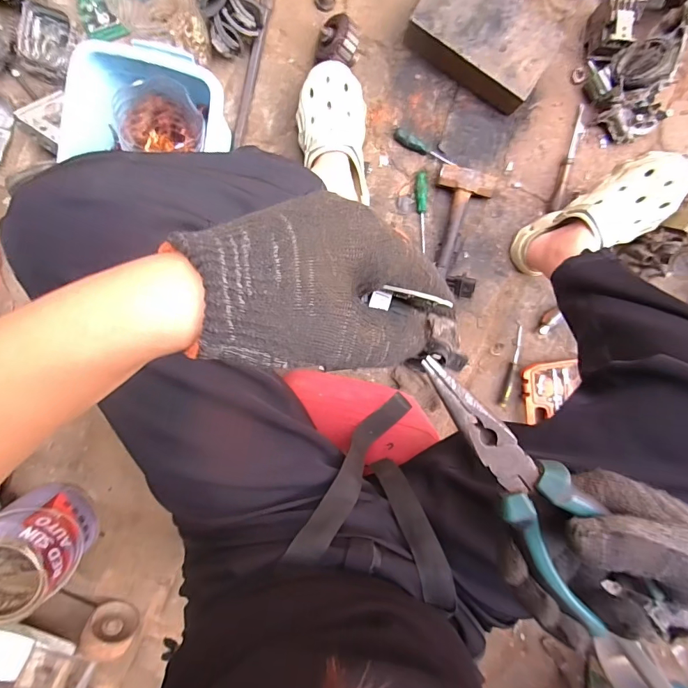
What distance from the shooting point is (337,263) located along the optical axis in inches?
6.43

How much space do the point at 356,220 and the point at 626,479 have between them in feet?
0.716

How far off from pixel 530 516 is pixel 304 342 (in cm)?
15.6

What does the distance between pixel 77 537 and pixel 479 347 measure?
80.5 centimetres

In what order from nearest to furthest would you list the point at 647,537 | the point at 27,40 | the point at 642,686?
the point at 647,537, the point at 27,40, the point at 642,686

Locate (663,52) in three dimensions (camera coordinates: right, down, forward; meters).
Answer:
(0.481, -0.438, 0.586)

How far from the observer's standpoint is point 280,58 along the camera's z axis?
0.666m

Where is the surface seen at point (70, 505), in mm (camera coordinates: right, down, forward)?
(-501, 296, 774)

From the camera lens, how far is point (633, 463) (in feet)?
1.082

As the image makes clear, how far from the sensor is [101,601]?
2.745ft

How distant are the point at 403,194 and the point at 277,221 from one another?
607mm

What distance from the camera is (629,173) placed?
0.579 m

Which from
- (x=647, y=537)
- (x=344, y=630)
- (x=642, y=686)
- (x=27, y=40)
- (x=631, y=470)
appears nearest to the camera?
(x=647, y=537)

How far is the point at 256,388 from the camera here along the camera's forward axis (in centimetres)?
40.0

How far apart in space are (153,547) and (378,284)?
868 millimetres

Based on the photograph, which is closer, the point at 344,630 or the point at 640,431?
the point at 344,630

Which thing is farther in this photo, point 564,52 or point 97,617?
point 97,617

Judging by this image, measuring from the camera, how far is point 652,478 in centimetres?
32.0

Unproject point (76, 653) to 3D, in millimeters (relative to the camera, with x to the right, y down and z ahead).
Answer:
(-482, 559, 764)

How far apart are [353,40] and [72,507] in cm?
92.9

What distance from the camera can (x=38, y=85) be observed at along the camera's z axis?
0.666m

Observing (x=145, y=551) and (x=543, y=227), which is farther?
(x=145, y=551)

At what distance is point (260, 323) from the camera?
0.158 metres
